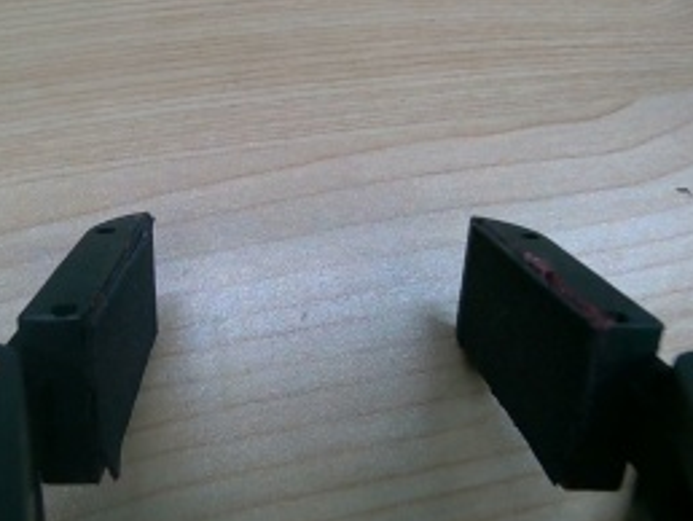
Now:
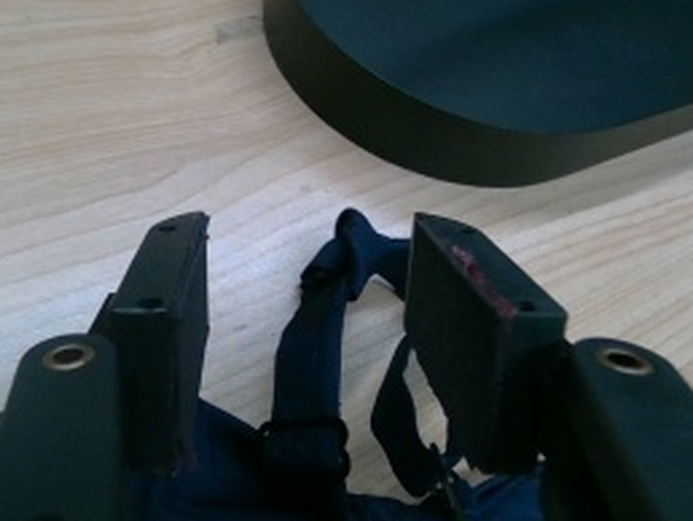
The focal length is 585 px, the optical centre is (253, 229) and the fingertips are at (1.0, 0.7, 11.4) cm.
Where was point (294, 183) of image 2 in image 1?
out of view
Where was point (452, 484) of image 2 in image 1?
out of view
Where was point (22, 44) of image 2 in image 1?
out of view
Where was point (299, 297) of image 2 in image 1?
out of view
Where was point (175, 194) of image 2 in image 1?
[634, 132]
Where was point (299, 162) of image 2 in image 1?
out of view
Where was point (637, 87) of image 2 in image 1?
out of view
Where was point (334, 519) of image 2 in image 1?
out of view
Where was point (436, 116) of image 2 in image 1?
out of view
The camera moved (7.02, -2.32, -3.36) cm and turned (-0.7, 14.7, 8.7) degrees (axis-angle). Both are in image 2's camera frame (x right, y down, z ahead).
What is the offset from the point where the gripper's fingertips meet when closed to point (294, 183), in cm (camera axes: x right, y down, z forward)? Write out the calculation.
In image 1: out of view, so can't triangulate
Depth by eye ≈ 19.1 cm
Right of the camera = (x - centre x) · depth / focal length = (294 - 253) · 19.1 / 585 = 1.3 cm
Down from the camera = (y - centre y) · depth / focal length = (183 - 229) · 19.1 / 585 = -1.5 cm
From the fingertips = (right, down, depth) - fingertips = (1.3, -1.5, 19.1) - (1.0, 0.7, 11.4) = (0.3, -2.2, 7.7) cm
Is that point where the fingertips would close? no
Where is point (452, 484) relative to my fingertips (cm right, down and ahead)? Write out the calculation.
In image 1: out of view, so can't triangulate
Depth by eye ≈ 13.1 cm
Right of the camera = (x - centre x) · depth / focal length = (452 - 253) · 13.1 / 585 = 4.5 cm
Down from the camera = (y - centre y) · depth / focal length = (484 - 229) · 13.1 / 585 = 5.7 cm
From the fingertips = (right, down, depth) - fingertips = (4.5, 5.7, 13.1) - (1.0, 0.7, 11.4) = (3.5, 5.0, 1.7) cm
Is that point where the fingertips would close? no
